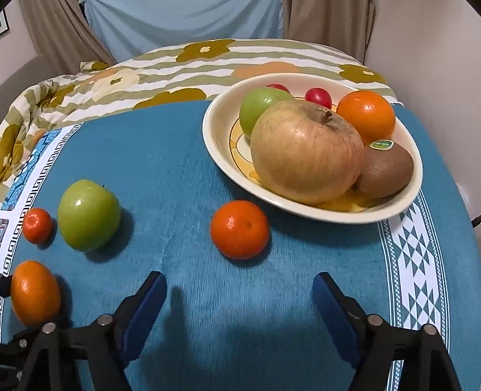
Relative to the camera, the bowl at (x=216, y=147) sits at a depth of 0.157 m.
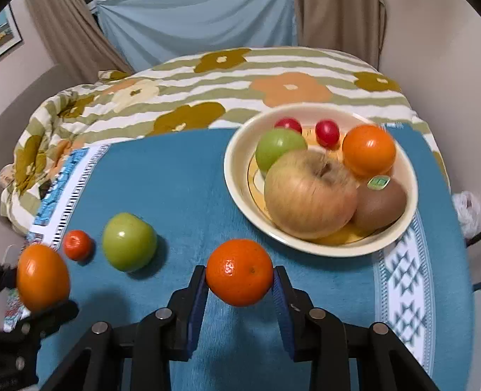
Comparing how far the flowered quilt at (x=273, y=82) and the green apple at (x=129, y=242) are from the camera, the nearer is the green apple.
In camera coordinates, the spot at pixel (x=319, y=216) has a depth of 0.135 m.
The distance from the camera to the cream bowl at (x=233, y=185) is 0.191 m.
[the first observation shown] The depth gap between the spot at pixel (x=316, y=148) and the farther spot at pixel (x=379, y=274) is 0.022 m.
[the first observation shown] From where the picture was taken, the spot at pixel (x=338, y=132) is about 0.107 m away.
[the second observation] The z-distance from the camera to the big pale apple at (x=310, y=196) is 0.135 m.
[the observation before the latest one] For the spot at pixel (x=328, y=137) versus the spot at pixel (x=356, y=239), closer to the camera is the spot at pixel (x=328, y=137).
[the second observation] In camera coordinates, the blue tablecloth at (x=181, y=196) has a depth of 0.240 m.
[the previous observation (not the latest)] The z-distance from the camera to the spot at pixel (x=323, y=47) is 0.894 m.
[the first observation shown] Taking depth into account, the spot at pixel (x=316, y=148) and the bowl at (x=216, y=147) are 0.077 m apart.
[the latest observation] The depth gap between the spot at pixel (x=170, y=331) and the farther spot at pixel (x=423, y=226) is 0.104 m.
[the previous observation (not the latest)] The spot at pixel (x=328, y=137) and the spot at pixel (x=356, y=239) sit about 0.084 m from each other.
